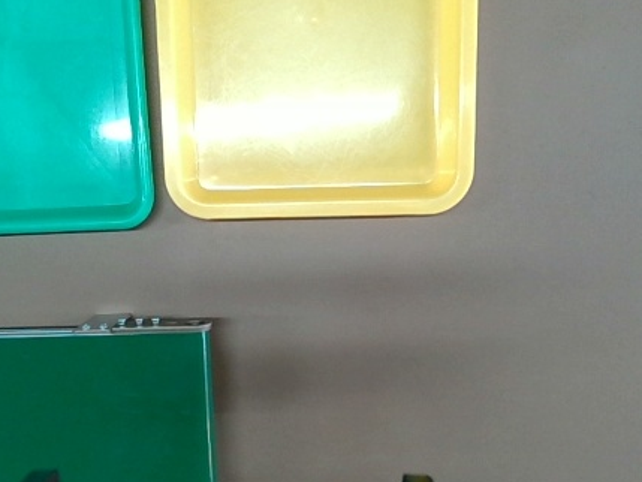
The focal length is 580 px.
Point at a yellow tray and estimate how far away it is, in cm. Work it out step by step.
Pixel: (319, 35)
Edge pixels: (160, 67), (475, 67)
Size in pixels = 475 − 160 = 315 px
True size ≈ 26.5 cm
Distance = focal length × true size ÷ size in pixels = 580 × 26.5 ÷ 315 = 48.8 cm
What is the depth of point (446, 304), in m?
0.536
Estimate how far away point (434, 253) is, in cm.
52.9
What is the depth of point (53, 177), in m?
0.531
